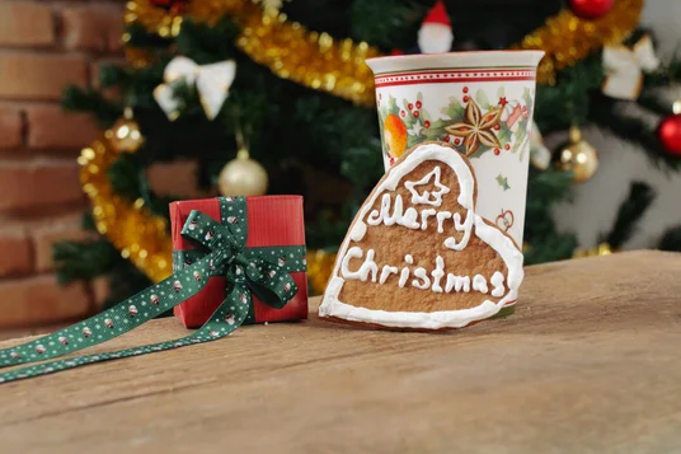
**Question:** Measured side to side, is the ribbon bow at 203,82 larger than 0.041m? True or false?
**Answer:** True.

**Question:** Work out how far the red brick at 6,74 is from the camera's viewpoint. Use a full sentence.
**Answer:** Measured from the camera, the red brick at 6,74 is 1.80m away.

